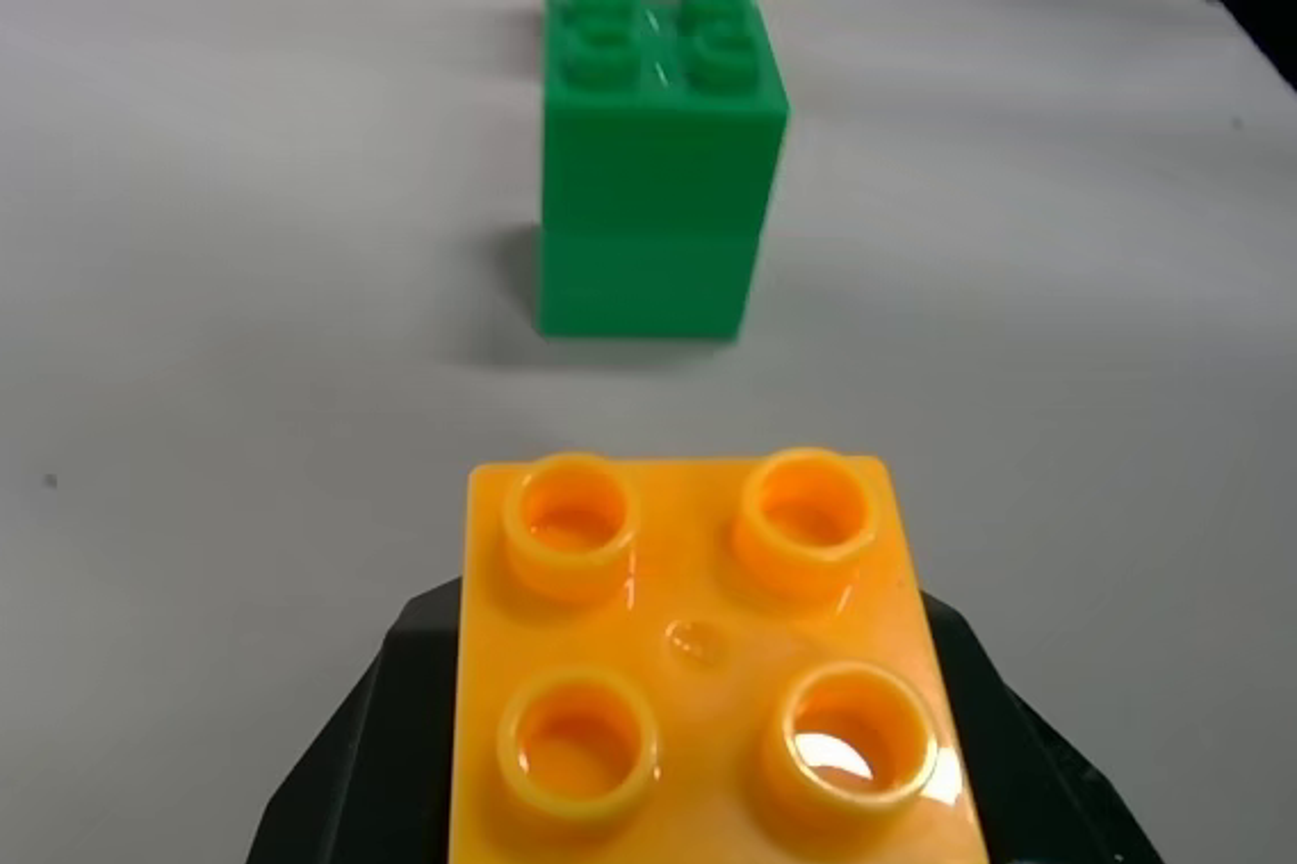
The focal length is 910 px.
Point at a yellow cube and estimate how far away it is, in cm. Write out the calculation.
Location: (712, 787)
Edges: (456, 721), (948, 711)
Size in the image = sqrt((948 - 456)**2 + (721 - 711)**2) = 492 px
True size ~ 3.5 cm
Distance from the camera = focal length * true size / size in the image = 910 * 3.5 / 492 = 6.5 cm
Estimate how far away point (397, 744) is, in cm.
6.8
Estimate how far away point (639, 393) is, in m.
0.122
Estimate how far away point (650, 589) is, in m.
0.068
